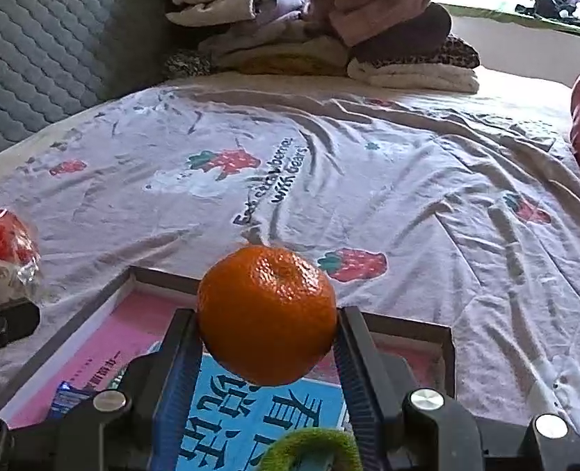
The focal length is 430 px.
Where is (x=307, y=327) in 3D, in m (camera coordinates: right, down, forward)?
(0.004, 0.024, 0.108)

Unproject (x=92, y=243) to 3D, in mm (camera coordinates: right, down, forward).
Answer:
(-235, 12, 472)

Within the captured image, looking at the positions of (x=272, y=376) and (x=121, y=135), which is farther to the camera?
(x=121, y=135)

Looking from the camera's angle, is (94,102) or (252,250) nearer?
(252,250)

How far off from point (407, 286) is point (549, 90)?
3.957ft

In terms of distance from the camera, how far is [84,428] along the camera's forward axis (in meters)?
0.069

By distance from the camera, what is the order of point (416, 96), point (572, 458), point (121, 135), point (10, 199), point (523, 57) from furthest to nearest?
point (523, 57) → point (416, 96) → point (121, 135) → point (10, 199) → point (572, 458)

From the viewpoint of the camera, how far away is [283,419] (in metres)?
0.288

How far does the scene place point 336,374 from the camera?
32.4cm

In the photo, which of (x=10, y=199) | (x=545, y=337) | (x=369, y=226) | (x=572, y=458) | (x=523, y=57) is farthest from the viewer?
(x=523, y=57)

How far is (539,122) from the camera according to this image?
2.778 feet

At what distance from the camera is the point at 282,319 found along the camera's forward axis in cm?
10.6

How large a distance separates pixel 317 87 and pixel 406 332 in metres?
0.847

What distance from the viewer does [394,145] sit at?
2.296 ft

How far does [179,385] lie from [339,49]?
4.133 ft

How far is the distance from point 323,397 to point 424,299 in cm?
15.5

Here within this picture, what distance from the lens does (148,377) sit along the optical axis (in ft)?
0.289

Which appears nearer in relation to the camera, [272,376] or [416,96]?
[272,376]

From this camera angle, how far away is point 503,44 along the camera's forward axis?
2.315 m

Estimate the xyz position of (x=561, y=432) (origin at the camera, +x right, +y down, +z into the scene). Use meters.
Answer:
(0.054, 0.040, 0.066)

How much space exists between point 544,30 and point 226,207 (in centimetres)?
269.4

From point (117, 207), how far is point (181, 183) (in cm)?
10.1

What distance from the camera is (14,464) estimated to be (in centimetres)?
6.1
